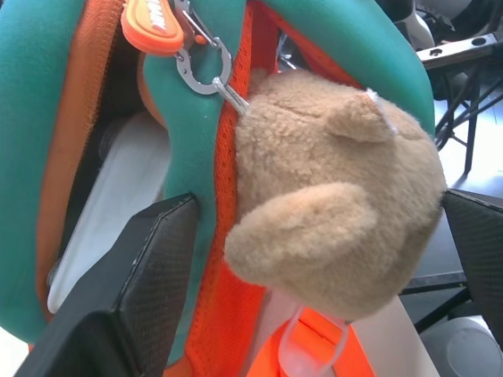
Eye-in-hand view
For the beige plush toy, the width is 6 cm.
